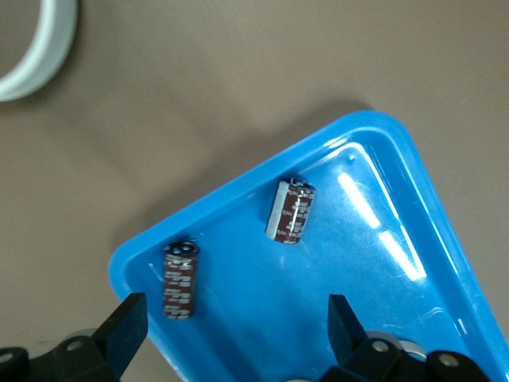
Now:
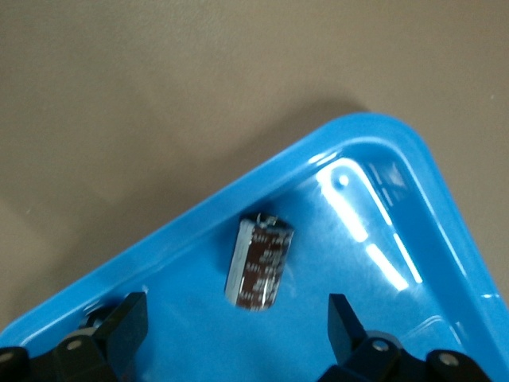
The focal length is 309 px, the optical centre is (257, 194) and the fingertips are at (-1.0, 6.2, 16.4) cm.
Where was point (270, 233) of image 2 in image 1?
[299, 190]
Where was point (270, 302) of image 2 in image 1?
[297, 239]
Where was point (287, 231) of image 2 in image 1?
[311, 190]
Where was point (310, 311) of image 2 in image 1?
[325, 253]
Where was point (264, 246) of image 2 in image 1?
[295, 198]
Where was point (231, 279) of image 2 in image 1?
[271, 222]
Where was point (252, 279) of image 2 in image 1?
[286, 221]
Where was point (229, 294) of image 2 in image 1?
[269, 232]
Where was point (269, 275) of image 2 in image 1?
[298, 219]
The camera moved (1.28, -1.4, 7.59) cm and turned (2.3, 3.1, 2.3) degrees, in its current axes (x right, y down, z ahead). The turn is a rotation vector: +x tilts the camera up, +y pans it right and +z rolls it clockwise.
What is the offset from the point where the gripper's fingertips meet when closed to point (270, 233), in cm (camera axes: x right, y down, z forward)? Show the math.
Same point in image 1: (299, 190)
Lens distortion: small
Without the rotation = (299, 190) rotated by (-2.3, -3.1, -2.3) degrees = (282, 201)
Disparity in y = 201 - 233 = -32 px
Pixels from centre = 201 - 194 = 7 px
Depth = (focal length * move down - pixels from centre * move ahead) / disparity = (309 * (-1.4) - 7 * 7.59) / (-32) = (-432.6 - 53.13) / (-32) = -485.73 / (-32) = 15.2 cm
Right of the camera = (x - centre x) * depth / focal length = (270 - 257) * 15.2 / 309 = 0.6 cm
Down from the camera = (y - centre y) * depth / focal length = (233 - 194) * 15.2 / 309 = 1.9 cm
Offset = (right, down, depth) - fingertips = (0.6, 1.9, 15.2) - (-1.0, 6.2, 16.4) = (1.6, -4.3, -1.2) cm
If I closed now, would that point be between the fingertips? no
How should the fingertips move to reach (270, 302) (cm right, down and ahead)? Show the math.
Same point in image 1: (297, 239)
Lens distortion: small
Without the rotation = (297, 239) rotated by (-2.3, -3.1, -2.3) degrees = (282, 250)
Disparity in y = 250 - 302 = -52 px
Pixels from centre = 250 - 194 = 56 px
Depth = (focal length * move down - pixels from centre * move ahead) / disparity = (309 * (-1.4) - 56 * 7.59) / (-52) = (-432.6 - 425.04) / (-52) = -857.64 / (-52) = 16.5 cm
Right of the camera = (x - centre x) * depth / focal length = (270 - 257) * 16.5 / 309 = 0.7 cm
Down from the camera = (y - centre y) * depth / focal length = (302 - 194) * 16.5 / 309 = 5.8 cm
Offset = (right, down, depth) - fingertips = (0.7, 5.8, 16.5) - (-1.0, 6.2, 16.4) = (1.7, -0.4, 0.1) cm
If I closed now, would that point be between the fingertips? yes
